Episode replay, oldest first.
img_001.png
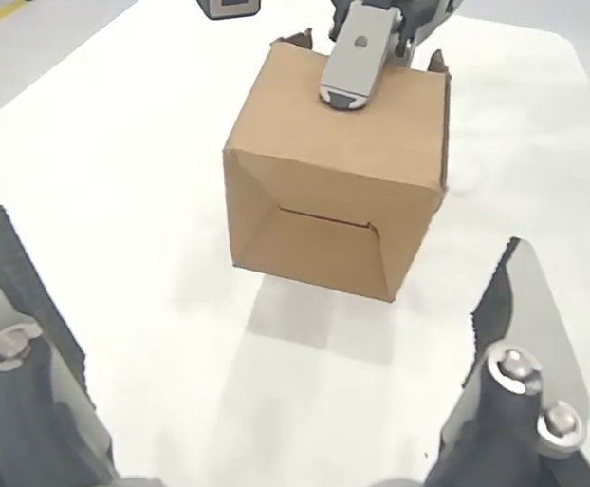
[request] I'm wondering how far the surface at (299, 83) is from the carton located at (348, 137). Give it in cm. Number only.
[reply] 3.8
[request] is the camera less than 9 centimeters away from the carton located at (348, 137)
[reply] No.
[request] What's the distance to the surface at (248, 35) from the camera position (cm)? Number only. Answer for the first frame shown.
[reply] 55.1
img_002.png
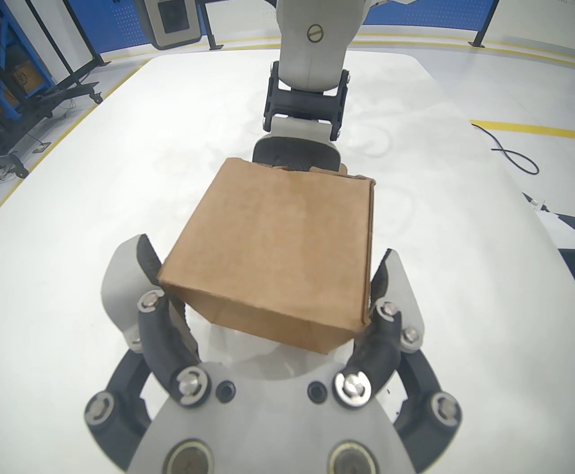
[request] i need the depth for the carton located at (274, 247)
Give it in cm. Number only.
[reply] 9.0
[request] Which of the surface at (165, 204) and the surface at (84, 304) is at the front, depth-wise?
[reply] surface at (84, 304)
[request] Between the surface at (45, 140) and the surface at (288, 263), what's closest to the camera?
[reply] surface at (288, 263)
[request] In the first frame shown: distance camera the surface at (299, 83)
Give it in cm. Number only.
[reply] 19.1
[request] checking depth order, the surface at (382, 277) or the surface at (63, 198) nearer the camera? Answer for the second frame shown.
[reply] surface at (382, 277)
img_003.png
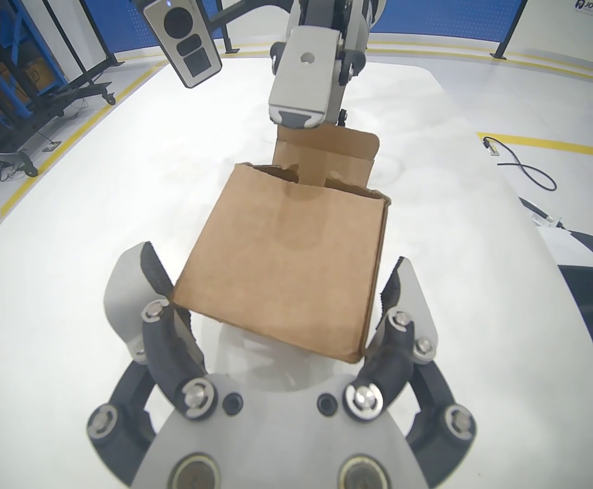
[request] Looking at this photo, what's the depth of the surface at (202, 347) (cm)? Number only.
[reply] 15.8
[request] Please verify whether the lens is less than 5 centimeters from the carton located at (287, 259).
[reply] No.
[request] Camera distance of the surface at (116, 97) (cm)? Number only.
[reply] 191.9
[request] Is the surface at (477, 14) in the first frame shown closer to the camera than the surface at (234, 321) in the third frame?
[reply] No.
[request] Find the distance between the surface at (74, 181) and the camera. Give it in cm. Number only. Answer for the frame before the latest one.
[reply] 24.3
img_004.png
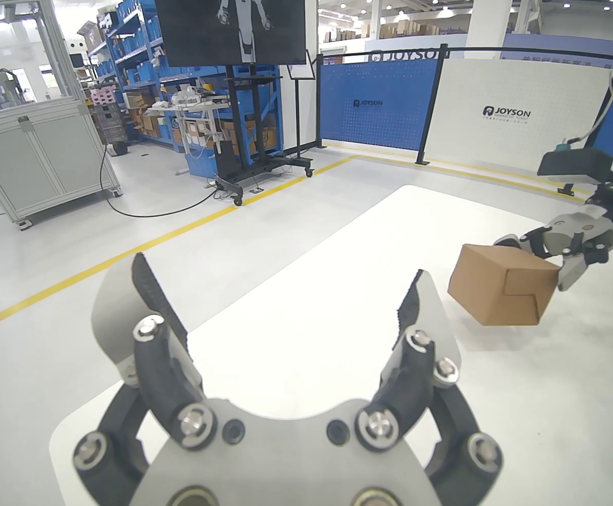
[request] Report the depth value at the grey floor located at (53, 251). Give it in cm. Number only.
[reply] 154.0
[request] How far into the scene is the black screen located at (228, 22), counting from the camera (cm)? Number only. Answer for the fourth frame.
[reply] 167.7
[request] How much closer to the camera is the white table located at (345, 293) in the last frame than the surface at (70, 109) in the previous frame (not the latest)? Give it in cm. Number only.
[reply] 144.8
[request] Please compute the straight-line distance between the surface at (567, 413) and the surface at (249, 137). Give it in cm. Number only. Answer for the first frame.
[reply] 13.1
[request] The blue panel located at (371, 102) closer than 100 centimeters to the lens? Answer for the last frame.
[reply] No.
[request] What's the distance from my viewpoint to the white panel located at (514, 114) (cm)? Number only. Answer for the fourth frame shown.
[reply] 230.0
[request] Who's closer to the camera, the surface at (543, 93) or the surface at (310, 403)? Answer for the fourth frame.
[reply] surface at (310, 403)
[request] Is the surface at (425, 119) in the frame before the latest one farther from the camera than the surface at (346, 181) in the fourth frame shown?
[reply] No.
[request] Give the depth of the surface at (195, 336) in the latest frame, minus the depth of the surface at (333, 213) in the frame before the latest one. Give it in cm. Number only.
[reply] 22.3
